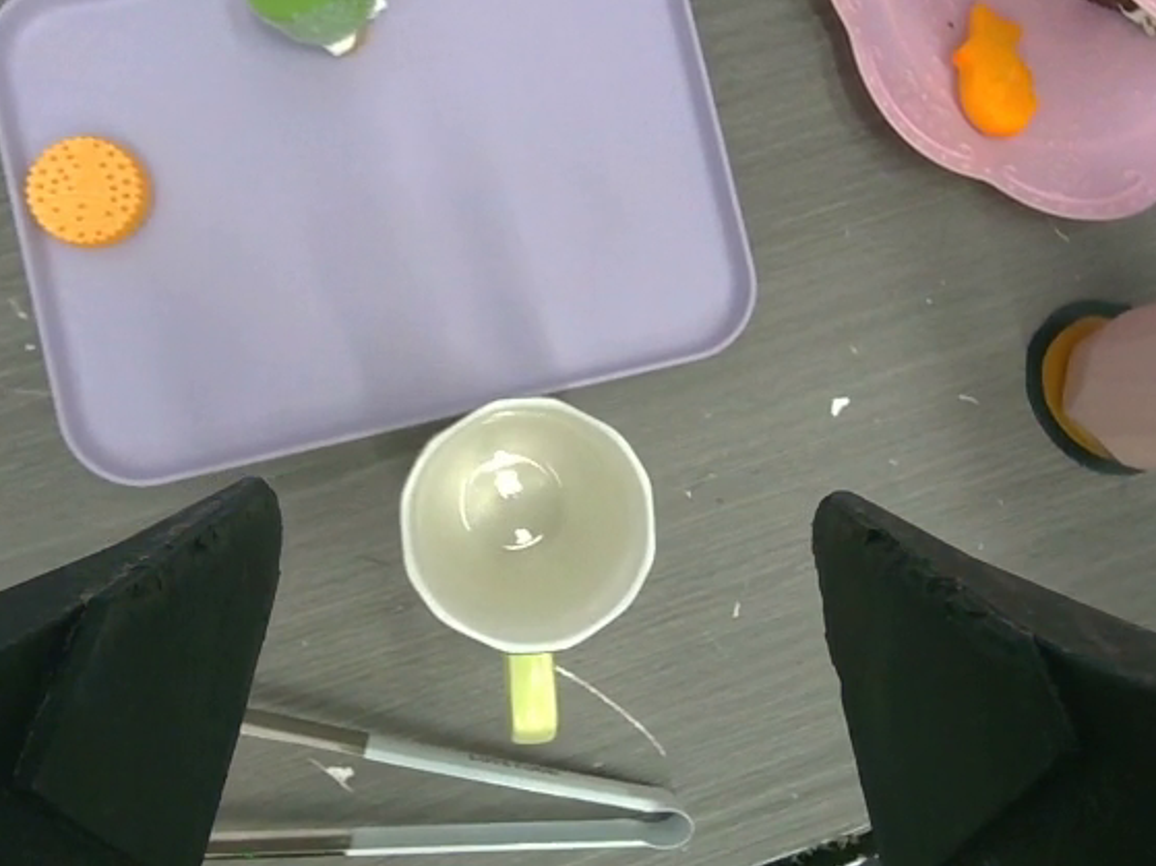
Tell me the coordinates of the orange cookie in the camera's frame of reference, where the axes are x right, y down, z forward, in centimetres.

(-19.7, -8.9, 37.5)

Could you estimate the x, y, z coordinates of the mug relative to the camera? I'd like them in centimetres, and the axes are x right, y down, z forward.

(-1.2, 5.5, 39.4)

